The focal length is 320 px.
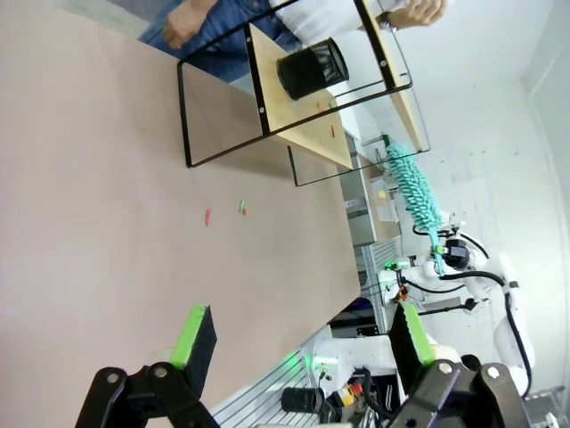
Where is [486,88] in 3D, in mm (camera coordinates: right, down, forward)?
(2442, -1572, 3150)

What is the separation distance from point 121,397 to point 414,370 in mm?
99

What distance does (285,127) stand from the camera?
17.14 inches

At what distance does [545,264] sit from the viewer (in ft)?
9.25

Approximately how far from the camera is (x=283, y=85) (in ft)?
1.66

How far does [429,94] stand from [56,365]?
411.1 centimetres

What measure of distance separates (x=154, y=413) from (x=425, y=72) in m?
3.72

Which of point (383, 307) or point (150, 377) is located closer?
point (150, 377)

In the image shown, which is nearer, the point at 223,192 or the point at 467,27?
the point at 223,192

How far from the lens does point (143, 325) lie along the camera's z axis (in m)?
0.37

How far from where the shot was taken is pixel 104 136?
372 millimetres

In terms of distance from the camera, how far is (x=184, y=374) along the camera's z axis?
96mm

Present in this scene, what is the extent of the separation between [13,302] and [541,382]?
4.51m

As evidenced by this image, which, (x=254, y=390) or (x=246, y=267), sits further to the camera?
(x=254, y=390)

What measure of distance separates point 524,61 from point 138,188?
12.964ft

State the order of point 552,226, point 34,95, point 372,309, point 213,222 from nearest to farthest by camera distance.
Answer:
1. point 34,95
2. point 213,222
3. point 372,309
4. point 552,226

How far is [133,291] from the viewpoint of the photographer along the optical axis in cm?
37.1

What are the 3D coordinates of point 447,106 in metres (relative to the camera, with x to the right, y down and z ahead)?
(1.975, -1.362, 3.421)

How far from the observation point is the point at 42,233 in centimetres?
27.7

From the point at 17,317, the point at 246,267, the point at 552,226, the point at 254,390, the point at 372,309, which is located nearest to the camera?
the point at 17,317

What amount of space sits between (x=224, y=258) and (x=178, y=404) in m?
0.47

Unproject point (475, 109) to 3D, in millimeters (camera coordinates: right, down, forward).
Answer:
(2282, -1313, 3255)

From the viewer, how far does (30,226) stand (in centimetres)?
26.5
